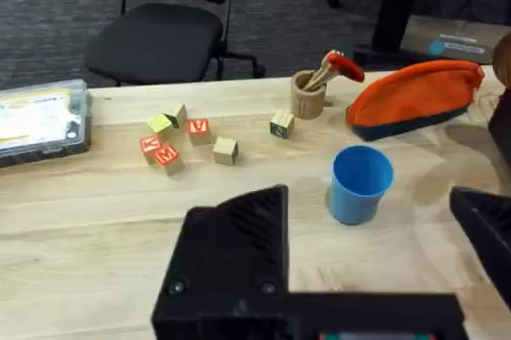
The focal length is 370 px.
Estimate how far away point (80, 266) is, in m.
0.48
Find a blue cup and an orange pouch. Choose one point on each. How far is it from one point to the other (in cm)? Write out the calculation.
Blue cup: pixel (360, 183), depth ≈ 52.0 cm
Orange pouch: pixel (411, 97), depth ≈ 58.2 cm
Offset across the image ≈ 16.3 cm
Depth offset = 58.2 - 52.0 = 6.2 cm
Straight-line distance = √(offset across the image² + depth offset²) = √(16.3² + 6.2²) = 17.4 cm
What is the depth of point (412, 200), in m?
0.55
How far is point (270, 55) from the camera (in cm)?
203.0
